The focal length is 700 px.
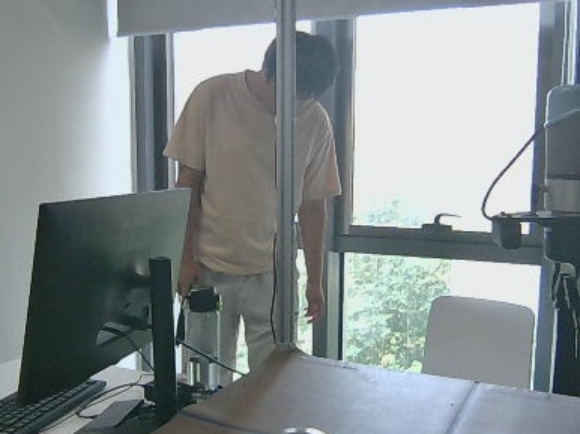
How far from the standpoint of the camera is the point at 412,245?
2.833 m

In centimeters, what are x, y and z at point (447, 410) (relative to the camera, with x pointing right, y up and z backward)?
(25.9, -32.1, -116.0)

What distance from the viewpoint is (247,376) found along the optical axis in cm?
131.1

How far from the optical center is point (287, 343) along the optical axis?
1.450 metres

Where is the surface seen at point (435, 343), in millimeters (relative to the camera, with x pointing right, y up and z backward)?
(488, -427, -2375)

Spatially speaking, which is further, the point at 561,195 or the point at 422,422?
the point at 422,422

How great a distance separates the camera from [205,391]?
4.519ft

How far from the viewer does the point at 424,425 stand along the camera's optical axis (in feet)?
3.581

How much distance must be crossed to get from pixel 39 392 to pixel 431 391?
2.197 ft

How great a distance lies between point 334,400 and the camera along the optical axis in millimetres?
1195

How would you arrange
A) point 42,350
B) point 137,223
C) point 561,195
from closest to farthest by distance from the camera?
1. point 561,195
2. point 42,350
3. point 137,223

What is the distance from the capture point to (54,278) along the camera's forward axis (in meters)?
1.044

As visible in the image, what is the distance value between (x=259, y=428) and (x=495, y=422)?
0.375 m

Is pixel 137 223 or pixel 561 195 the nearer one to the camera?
pixel 561 195

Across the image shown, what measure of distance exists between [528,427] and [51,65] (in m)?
2.159

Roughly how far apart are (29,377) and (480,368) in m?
1.653

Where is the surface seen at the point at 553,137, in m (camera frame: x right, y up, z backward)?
(0.316, 0.095, -0.862)

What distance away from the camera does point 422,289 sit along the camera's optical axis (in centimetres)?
285.3

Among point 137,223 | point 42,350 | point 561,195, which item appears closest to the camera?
point 561,195

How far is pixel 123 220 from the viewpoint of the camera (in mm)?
1228

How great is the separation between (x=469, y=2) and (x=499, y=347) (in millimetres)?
1172

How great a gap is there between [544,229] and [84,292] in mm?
708
